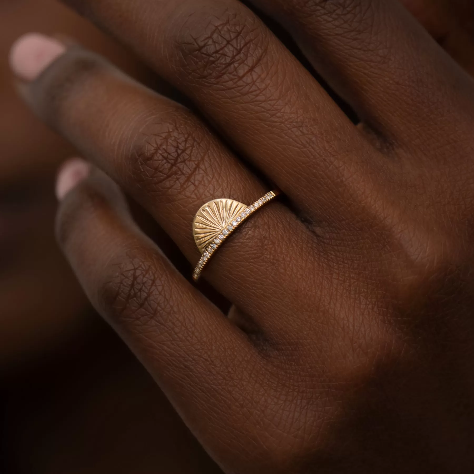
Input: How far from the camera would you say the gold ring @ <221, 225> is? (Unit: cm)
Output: 11.1
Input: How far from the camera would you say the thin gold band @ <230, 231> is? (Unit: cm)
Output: 11.1
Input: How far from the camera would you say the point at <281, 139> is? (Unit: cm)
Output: 11.2
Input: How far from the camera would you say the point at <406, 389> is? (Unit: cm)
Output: 11.5
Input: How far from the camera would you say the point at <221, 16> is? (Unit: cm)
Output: 11.3
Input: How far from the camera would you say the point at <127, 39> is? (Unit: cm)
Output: 12.3
